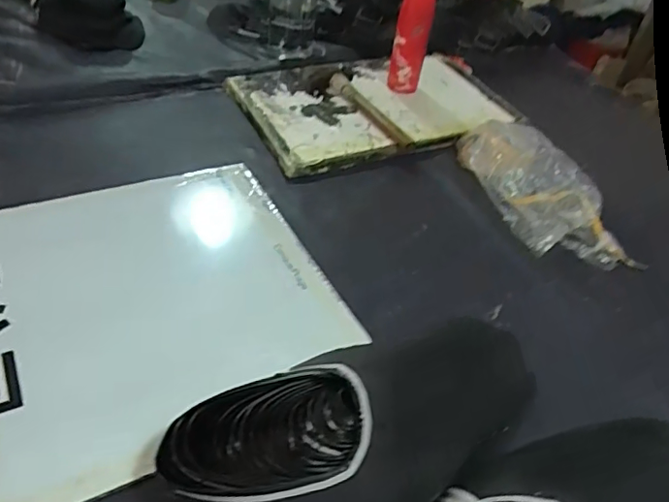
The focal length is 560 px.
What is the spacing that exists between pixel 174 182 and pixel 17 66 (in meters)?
0.42

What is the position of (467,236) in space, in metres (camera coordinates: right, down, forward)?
(0.178, -0.019, 0.743)

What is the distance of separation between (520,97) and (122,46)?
0.89 meters

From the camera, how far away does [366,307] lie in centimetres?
65.2

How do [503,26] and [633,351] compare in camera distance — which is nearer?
[633,351]

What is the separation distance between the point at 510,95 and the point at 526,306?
0.80 m

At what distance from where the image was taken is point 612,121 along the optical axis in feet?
4.80

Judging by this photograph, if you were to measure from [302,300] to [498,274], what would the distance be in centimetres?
24.8

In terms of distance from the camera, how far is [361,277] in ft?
2.21

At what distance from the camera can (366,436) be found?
433mm

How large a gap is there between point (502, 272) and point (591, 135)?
0.97 m

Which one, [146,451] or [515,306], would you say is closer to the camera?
[146,451]

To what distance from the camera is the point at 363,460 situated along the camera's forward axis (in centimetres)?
42.4

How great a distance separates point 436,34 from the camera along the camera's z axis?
3.904 ft

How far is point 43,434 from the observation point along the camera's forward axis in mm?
501

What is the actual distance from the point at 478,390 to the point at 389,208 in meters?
0.39

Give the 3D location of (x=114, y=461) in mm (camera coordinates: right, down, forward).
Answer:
(-189, 181, 479)

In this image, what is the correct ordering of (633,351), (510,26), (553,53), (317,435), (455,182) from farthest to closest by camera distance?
(553,53)
(510,26)
(455,182)
(633,351)
(317,435)

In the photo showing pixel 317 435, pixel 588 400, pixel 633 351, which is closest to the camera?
pixel 317 435

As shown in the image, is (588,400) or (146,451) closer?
(146,451)

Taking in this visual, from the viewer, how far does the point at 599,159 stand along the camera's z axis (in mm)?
1528

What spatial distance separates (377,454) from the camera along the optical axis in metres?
0.42

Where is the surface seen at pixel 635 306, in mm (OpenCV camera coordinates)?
(377, 70, 697)
